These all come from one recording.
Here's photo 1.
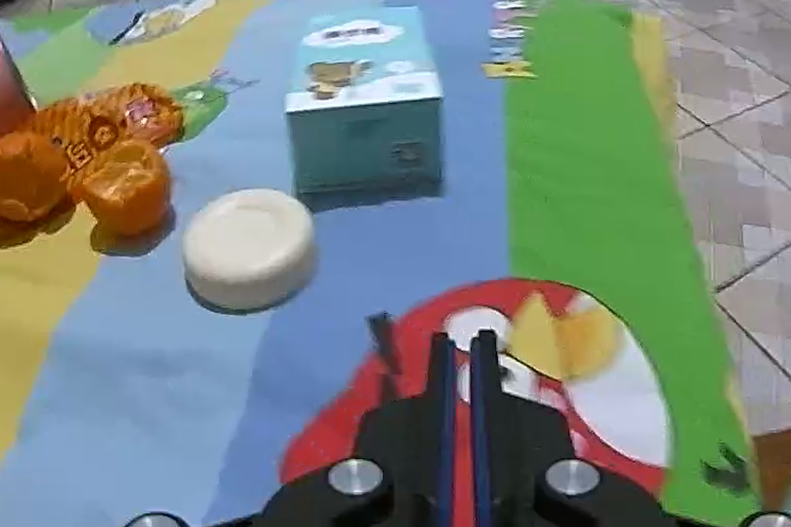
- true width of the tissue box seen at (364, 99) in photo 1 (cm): 7
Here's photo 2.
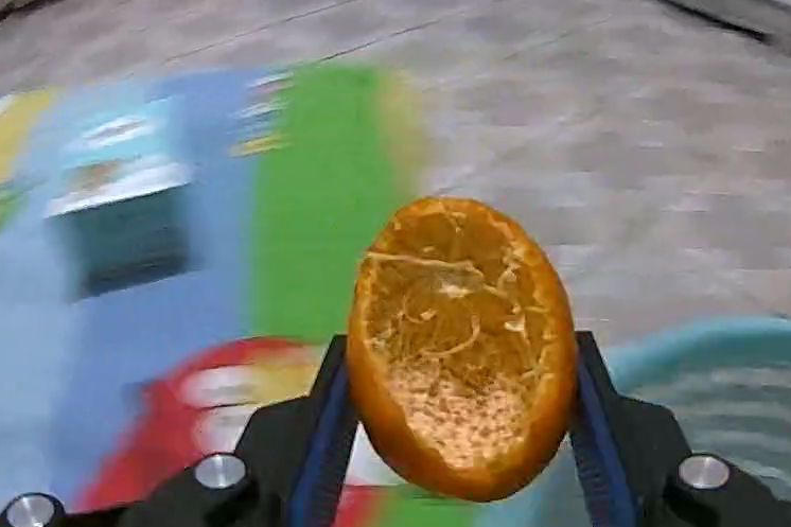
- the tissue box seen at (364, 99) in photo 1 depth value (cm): 28
